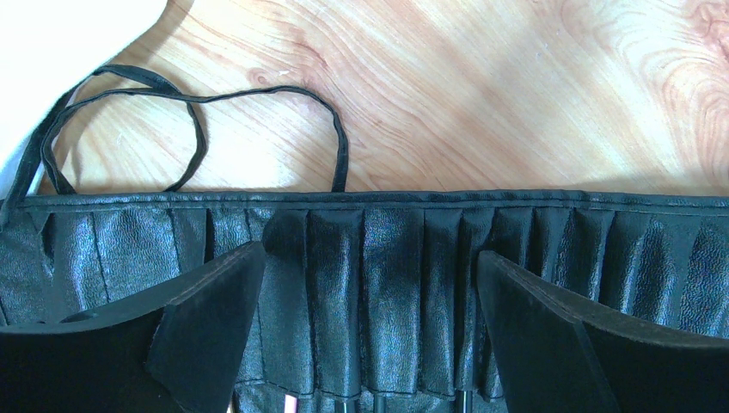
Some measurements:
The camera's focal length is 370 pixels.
Depth reading at the black case @ (388, 284)? -> I'd estimate 14.3 cm.
Give an estimate of the distance between the black case @ (388, 284) and the point at (512, 385). -> Close to 5.4 cm.
From this vantage point, how far off is the point at (76, 60)? -> The point at (76, 60) sits about 13.7 cm away.
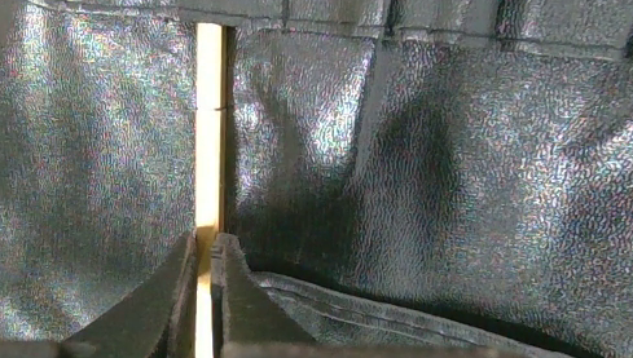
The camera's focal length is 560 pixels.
Depth reading at the point at (93, 56)? -> I'd estimate 14.3 cm.
Give an estimate of the distance between the point at (339, 163) and the tan-handled brush @ (211, 126). -> Close to 3.3 cm.
From this vantage point, how far off is the black case @ (492, 191)? -> The black case @ (492, 191) sits about 13.0 cm away.
